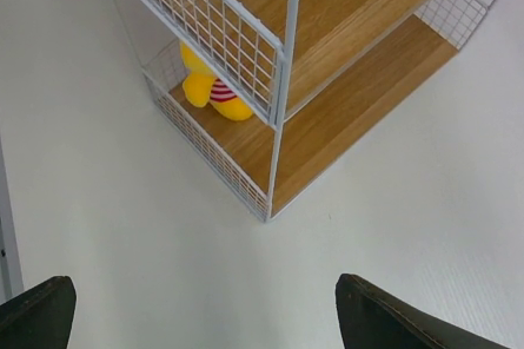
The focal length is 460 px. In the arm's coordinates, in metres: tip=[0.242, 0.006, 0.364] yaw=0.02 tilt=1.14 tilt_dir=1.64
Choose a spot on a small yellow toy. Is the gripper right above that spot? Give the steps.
Small yellow toy: at (203, 86)
Spot straight below the gripper: (242, 334)
Gap right in the image ≈ -0.029 m
Gap up in the image ≈ 0.232 m
Image right, in the arm's axes = (cos(yaw), sin(yaw)) = (cos(0.02), sin(0.02)) = (1.000, 0.020)
Image up, in the arm's axes = (-sin(yaw), cos(yaw)) = (-0.020, 1.000)
Move = gap right × image right + gap up × image up = -0.029 × (1.000, 0.020) + 0.232 × (-0.020, 1.000) = (-0.034, 0.231) m
New position = tip + move = (0.242, 0.006) + (-0.034, 0.231) = (0.208, 0.237) m
Length of the move = √((-0.034)² + 0.231²) = 0.233 m
Lined up (within 0.02 m)? 0.233 ≥ 0.02, so no
